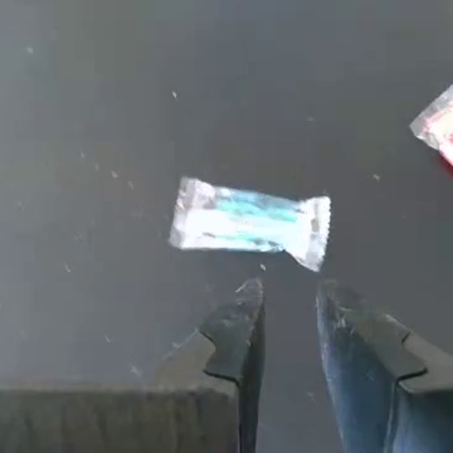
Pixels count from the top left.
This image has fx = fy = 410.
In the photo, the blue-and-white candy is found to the left of the gripper.
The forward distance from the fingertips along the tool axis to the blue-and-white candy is 107 mm.
